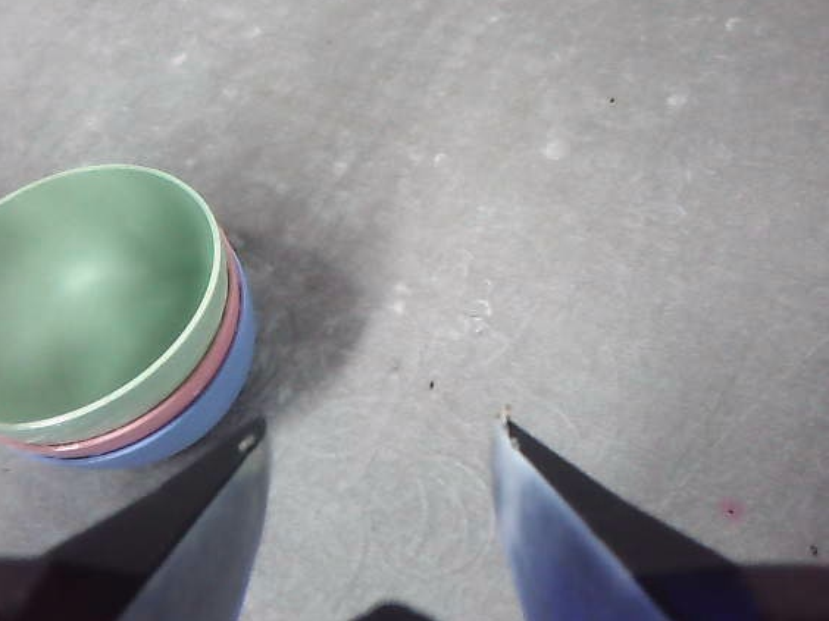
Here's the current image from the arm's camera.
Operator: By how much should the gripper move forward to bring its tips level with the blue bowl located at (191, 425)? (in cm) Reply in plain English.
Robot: About 16.5 centimetres, forward only.
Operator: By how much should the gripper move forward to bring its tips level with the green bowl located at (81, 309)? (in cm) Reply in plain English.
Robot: About 25.9 centimetres, forward only.
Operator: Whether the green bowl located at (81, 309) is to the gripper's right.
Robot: Nope
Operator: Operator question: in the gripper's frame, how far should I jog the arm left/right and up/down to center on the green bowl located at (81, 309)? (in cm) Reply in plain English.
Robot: Go 18.1 centimetres to the left and 7.4 centimetres down.
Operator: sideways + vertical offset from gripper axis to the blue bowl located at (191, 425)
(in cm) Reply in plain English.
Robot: The in-plane displacement from the gripper axis to the blue bowl located at (191, 425) amounts to 9.2 centimetres to the left and 9.9 centimetres down.
